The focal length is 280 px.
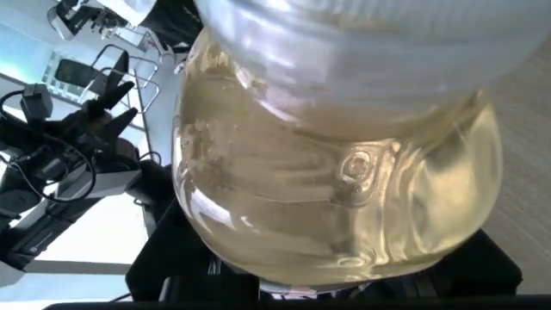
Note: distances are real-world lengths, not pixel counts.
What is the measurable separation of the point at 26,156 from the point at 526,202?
708mm

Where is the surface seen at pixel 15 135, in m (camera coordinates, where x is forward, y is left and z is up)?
(0.466, 0.430, 0.031)

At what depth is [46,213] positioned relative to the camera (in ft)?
1.828

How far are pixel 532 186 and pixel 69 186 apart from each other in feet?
2.288

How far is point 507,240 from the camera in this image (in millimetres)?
275

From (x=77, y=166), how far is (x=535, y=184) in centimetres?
67.2

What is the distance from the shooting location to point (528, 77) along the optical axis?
31.2 cm

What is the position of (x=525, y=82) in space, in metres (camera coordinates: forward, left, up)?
(0.311, -0.279, 0.081)

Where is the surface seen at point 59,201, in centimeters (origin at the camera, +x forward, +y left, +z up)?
(53.4, 41.0, -8.9)

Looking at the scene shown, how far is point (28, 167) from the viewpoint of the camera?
0.487 meters

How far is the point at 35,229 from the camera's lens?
56.0 cm

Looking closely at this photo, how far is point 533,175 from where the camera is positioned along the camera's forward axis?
0.280 metres

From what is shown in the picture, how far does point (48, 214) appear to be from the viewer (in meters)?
0.558

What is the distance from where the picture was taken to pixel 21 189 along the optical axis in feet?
1.623

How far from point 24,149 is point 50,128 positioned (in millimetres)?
53

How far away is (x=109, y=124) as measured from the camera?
51.9 centimetres
